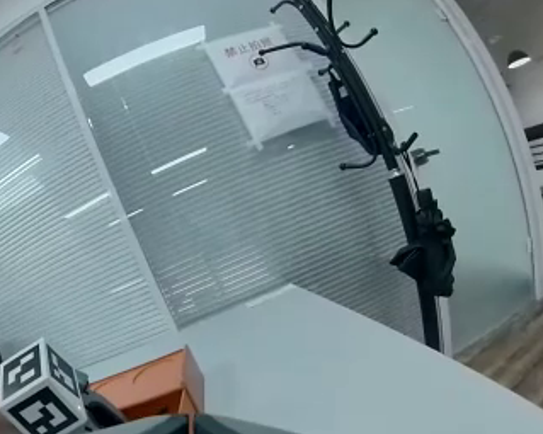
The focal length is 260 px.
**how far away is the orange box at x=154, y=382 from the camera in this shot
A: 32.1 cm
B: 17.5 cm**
A

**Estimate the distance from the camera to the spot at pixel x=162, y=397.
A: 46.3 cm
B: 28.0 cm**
B

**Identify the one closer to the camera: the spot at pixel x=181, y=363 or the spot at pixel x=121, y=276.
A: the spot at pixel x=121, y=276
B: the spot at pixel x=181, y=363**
B

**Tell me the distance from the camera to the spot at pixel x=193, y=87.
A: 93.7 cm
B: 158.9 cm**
A

